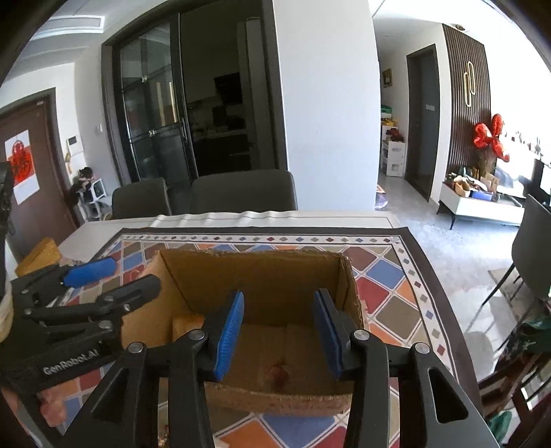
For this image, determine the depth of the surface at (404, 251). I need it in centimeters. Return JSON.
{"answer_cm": 43.3}
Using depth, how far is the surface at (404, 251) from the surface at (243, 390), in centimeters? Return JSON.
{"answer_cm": 45.6}
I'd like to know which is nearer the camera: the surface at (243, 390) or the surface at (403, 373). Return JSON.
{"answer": "surface at (403, 373)"}
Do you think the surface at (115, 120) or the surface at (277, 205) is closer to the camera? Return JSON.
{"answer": "surface at (277, 205)"}
